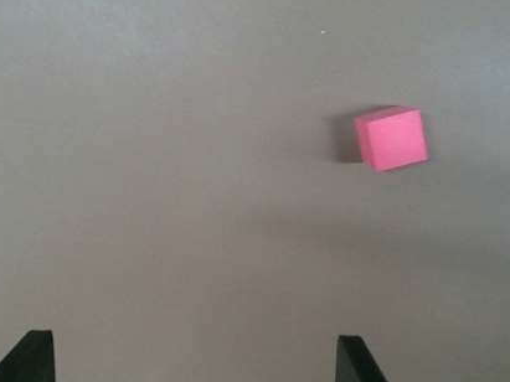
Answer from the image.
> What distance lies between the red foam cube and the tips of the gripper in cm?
44.3 cm.
